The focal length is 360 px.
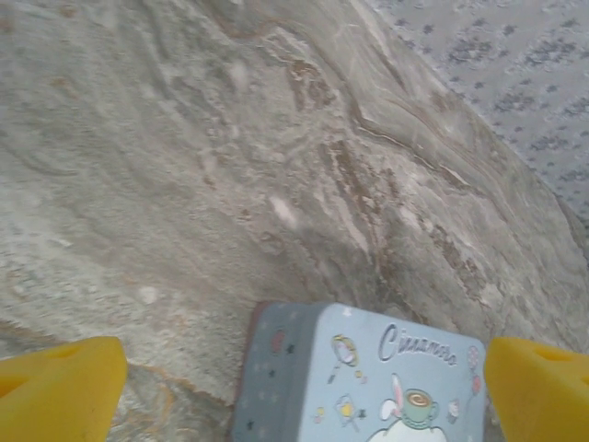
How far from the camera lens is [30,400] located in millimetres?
64

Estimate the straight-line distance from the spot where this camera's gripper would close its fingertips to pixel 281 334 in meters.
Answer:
0.13

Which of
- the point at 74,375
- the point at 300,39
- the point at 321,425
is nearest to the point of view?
the point at 74,375

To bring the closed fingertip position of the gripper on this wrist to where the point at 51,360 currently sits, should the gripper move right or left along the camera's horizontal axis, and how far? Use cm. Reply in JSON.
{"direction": "left", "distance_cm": 5.4}

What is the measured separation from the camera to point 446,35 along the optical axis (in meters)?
0.41

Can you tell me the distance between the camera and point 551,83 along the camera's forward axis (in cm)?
43.8

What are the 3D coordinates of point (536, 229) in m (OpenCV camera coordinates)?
(0.394, 0.014, 0.578)

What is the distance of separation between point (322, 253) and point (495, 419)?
0.33 m

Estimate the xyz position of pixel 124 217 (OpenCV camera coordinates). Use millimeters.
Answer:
(-98, -2, 210)

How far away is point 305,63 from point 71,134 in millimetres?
198

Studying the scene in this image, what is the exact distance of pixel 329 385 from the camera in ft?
0.62

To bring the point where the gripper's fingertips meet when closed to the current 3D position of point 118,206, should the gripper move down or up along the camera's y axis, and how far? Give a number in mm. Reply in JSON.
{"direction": "up", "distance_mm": 43}

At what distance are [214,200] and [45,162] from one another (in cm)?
9.8

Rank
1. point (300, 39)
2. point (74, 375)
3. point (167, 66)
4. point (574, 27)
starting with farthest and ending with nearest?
point (574, 27) > point (300, 39) > point (167, 66) > point (74, 375)

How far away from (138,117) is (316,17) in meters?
0.20

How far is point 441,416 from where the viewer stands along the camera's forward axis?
0.24 m

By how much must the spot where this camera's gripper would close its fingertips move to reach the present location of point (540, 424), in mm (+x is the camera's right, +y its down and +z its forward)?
(49, 7, -20)

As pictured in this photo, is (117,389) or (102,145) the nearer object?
(117,389)

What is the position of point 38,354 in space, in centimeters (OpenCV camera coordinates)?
(-5.7, 3.0, 8.0)

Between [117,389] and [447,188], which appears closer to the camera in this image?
[117,389]

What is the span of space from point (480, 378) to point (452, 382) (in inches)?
1.56

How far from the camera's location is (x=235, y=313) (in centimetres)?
24.4

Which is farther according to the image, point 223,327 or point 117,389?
point 223,327

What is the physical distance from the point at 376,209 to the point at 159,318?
218 millimetres

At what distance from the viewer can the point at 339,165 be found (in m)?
0.32

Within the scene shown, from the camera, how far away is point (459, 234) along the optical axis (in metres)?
0.43

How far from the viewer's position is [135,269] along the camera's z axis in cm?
21.0
